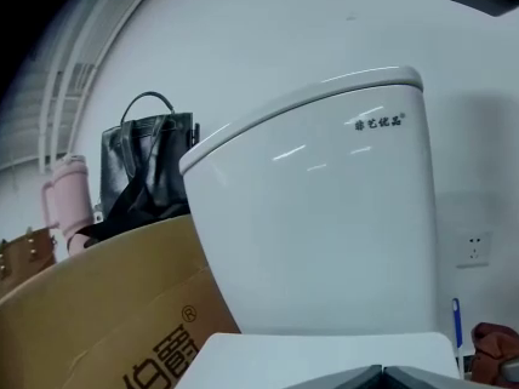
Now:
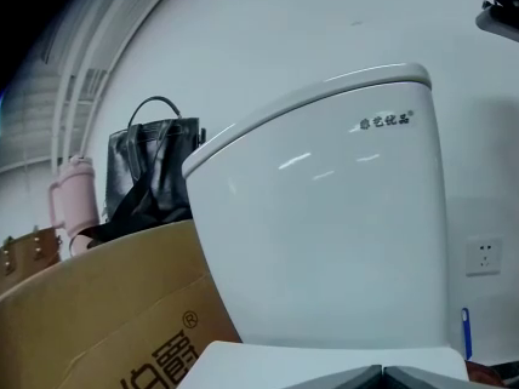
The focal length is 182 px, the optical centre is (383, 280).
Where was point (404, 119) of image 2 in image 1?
[396, 121]
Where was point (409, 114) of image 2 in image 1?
[401, 116]
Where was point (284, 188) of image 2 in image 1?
[281, 186]
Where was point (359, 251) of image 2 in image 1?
[353, 245]
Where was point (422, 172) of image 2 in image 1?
[412, 171]
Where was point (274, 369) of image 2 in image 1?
[275, 358]
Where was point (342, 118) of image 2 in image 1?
[337, 119]
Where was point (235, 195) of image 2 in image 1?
[232, 193]
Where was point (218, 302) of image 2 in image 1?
[215, 297]
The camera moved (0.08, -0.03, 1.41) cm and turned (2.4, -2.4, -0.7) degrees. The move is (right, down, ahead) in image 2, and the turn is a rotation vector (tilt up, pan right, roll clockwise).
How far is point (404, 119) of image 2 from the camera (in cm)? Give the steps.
Same point in image 1: (396, 121)
Lens distortion: too large to triangulate
Depth by eye ~ 13.3 cm
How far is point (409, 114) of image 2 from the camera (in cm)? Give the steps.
Same point in image 1: (401, 116)
Lens distortion: too large to triangulate
Depth by eye ~ 13.1 cm
